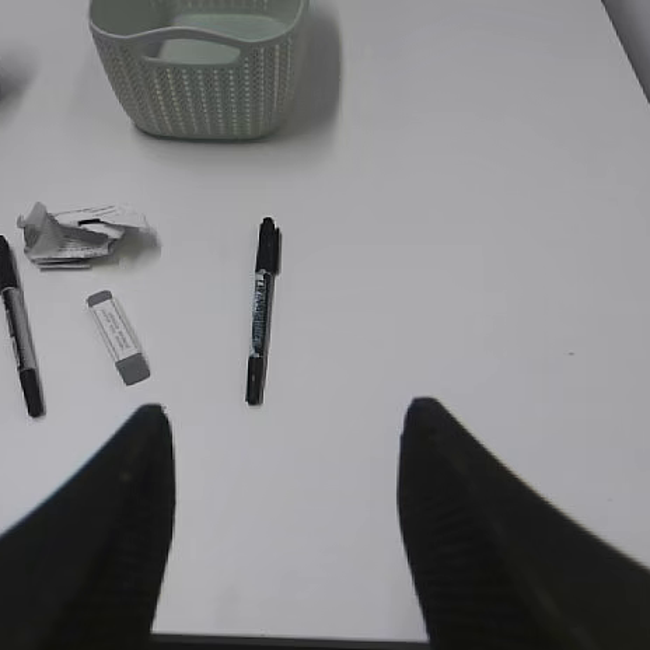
Which direction, left or right, aligns the end effector with the basket seen at column 199, row 69?
Options: left | right
Answer: left
In the wrist camera image, does the gripper need to move up or down to point straight at the basket seen at column 199, row 69?
Options: up | down
Answer: up
I want to know the distance between the gripper fingertips and the black pen seen at column 271, row 237.
Options: 39.3 inches | 22.7 inches | 13.1 inches | 7.5 inches
Answer: 13.1 inches
How far ahead of the fingertips is the basket seen at column 199, row 69, measured along the gripper's pointing direction?
Options: 5.5 inches | 15.0 inches | 9.1 inches | 3.3 inches
Answer: 15.0 inches
